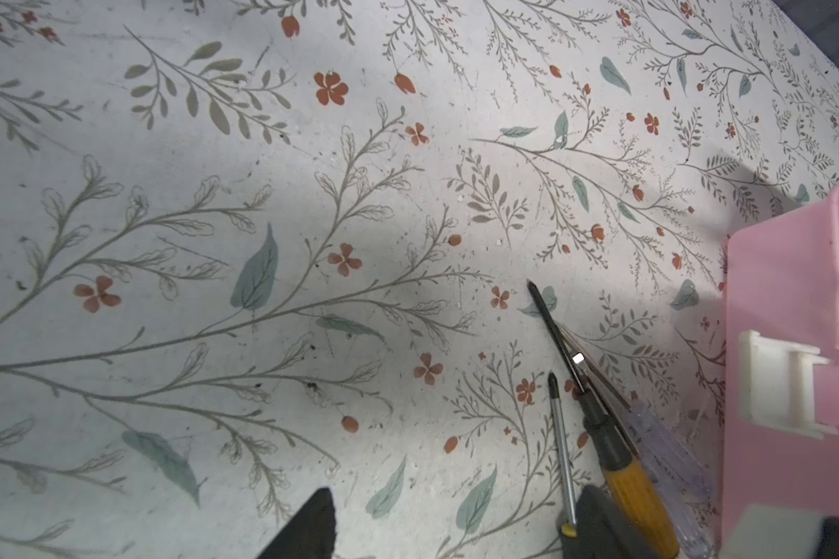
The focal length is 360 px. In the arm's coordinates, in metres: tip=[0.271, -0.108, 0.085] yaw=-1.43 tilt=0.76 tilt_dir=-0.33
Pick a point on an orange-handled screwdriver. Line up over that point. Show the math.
Orange-handled screwdriver: pixel (628, 482)
Going straight down, the gripper lands at: (385, 456)
Gap right in the picture ≈ 0.130 m
Gap up in the picture ≈ -0.021 m
Picture right, in the arm's axes = (cos(yaw), sin(yaw)) = (cos(-1.43), sin(-1.43)) = (0.140, -0.990)
Picture up, in the arm's axes = (-sin(yaw), cos(yaw)) = (0.990, 0.140)
Move = gap right × picture right + gap up × picture up = 0.130 × (0.140, -0.990) + (-0.021) × (0.990, 0.140) = (-0.003, -0.132) m
Goal = tip + move = (0.271, -0.108) + (-0.003, -0.132) = (0.268, -0.240) m
Length of the move = √((-0.003)² + (-0.132)²) = 0.132 m
Lined up to begin with (within 0.02 m)? 0.132 ≥ 0.02, so no
